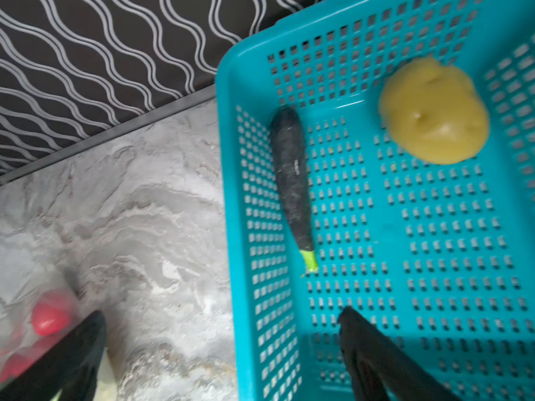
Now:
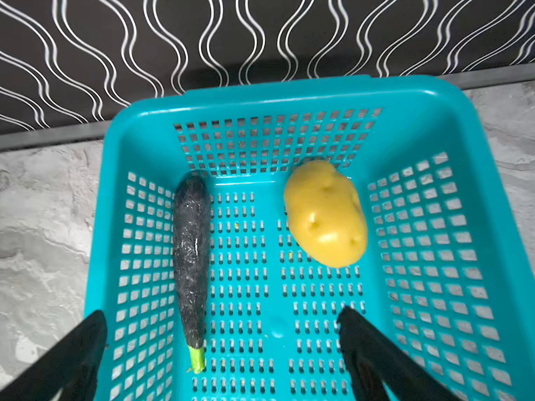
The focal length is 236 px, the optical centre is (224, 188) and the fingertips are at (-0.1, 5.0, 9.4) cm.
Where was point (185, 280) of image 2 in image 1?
[290, 197]
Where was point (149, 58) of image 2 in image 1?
[231, 17]
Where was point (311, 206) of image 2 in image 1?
[414, 104]
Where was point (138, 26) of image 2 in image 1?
out of view
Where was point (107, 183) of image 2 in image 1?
[225, 116]
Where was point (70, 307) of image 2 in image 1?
[196, 237]
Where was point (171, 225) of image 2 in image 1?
[270, 156]
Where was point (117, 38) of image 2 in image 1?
[206, 4]
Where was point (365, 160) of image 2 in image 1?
[475, 49]
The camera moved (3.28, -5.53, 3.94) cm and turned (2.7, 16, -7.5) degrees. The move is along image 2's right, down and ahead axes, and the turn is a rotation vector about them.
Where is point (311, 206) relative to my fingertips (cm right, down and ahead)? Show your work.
In image 1: (414, 104)
Lens distortion: small, but non-square pixels can throw off triangulation
Depth ≈ 20.7 cm
Right of the camera ≈ 7.7 cm
Down from the camera ≈ 1.4 cm
Offset = (right, down, depth) - fingertips = (7.7, 1.4, 20.7) - (-0.1, 5.0, 9.4) = (7.8, -3.6, 11.3) cm
Would the fingertips close on that exact spot? no
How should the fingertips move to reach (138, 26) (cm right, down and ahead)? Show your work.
In image 1: out of view, so can't triangulate
Depth ≈ 22.2 cm
Right of the camera ≈ -8.1 cm
Down from the camera ≈ -14.3 cm
Offset = (right, down, depth) - fingertips = (-8.1, -14.3, 22.2) - (-0.1, 5.0, 9.4) = (-8.0, -19.3, 12.8) cm
Would the fingertips close on that exact spot? no
